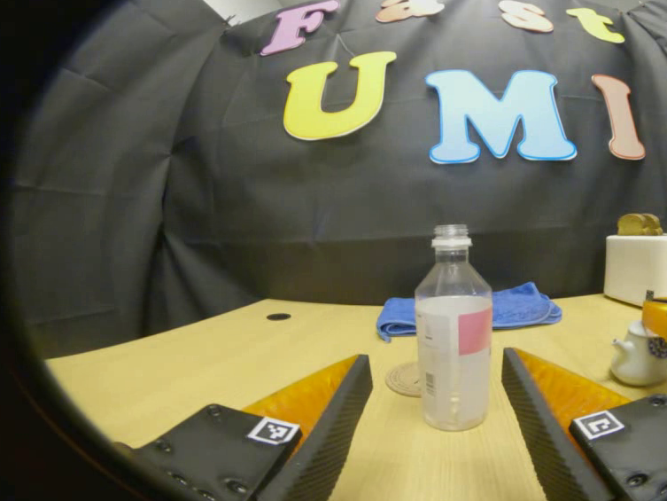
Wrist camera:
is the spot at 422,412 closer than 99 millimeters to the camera no
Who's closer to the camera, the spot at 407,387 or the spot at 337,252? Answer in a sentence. For the spot at 407,387 versus the spot at 337,252, closer to the camera is the spot at 407,387.
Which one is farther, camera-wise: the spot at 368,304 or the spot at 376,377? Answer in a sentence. Given the spot at 368,304 and the spot at 376,377, the farther one from the lens is the spot at 368,304.
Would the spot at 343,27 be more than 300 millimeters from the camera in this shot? yes
